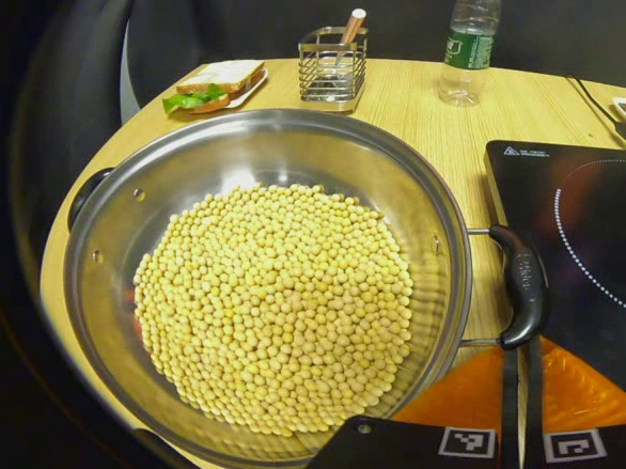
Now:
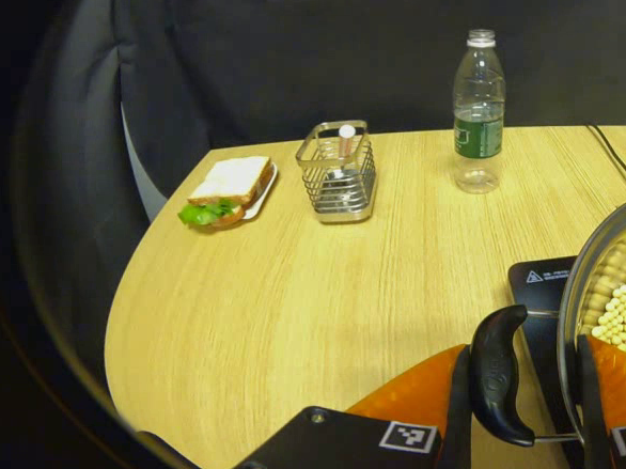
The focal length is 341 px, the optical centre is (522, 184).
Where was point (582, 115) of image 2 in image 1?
[563, 69]
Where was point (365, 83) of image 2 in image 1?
hidden
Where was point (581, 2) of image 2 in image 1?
out of view
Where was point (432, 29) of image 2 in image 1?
out of view
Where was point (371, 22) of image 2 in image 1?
out of view
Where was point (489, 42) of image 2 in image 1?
out of view
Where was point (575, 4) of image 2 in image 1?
out of view
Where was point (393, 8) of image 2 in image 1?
out of view
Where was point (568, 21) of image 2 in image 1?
out of view
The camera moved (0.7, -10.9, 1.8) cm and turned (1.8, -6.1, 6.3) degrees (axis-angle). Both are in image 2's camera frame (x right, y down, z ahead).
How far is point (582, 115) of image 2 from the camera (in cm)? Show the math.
In image 1: (563, 69)
Lens distortion: too large to triangulate
Estimated depth ≈ 72.3 cm
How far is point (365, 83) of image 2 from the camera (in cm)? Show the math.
In image 1: hidden, so can't triangulate
Estimated depth ≈ 58.8 cm
